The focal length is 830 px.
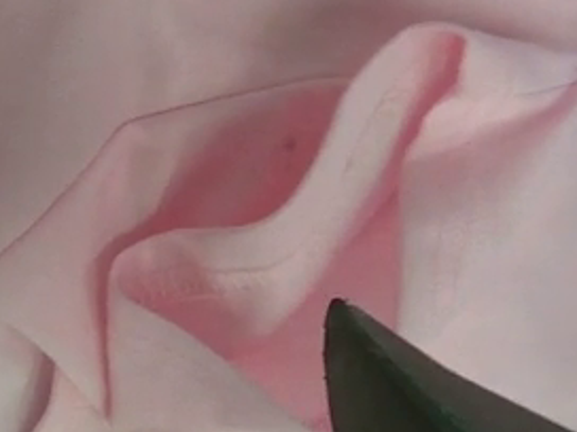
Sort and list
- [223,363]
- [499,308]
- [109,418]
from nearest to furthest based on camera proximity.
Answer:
[223,363] < [109,418] < [499,308]

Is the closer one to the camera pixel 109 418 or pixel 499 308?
pixel 109 418

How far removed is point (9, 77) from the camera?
195 mm

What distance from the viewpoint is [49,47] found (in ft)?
0.65

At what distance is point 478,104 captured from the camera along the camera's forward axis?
215 mm

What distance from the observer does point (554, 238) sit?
0.871 ft

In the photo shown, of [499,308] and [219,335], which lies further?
[499,308]

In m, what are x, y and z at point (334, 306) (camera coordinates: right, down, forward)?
(0.007, 0.015, 0.145)

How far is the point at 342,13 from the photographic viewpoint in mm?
222

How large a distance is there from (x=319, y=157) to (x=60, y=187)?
0.213 ft

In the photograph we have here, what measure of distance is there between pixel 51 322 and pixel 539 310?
0.15m

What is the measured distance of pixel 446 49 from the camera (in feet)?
0.67

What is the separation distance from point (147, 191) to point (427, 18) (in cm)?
8.7

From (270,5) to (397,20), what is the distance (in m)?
0.04

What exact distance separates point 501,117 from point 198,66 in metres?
0.08

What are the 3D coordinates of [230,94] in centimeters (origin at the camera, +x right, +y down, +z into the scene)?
(-1.6, -3.2, 21.7)

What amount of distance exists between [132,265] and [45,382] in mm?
45

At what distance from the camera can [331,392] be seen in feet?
0.47

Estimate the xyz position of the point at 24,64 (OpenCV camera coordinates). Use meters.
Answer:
(-0.064, -0.037, 0.196)

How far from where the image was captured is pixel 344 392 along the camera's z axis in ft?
0.44

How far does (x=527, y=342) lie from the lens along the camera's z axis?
10.75 inches

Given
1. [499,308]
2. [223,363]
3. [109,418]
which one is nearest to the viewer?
[223,363]
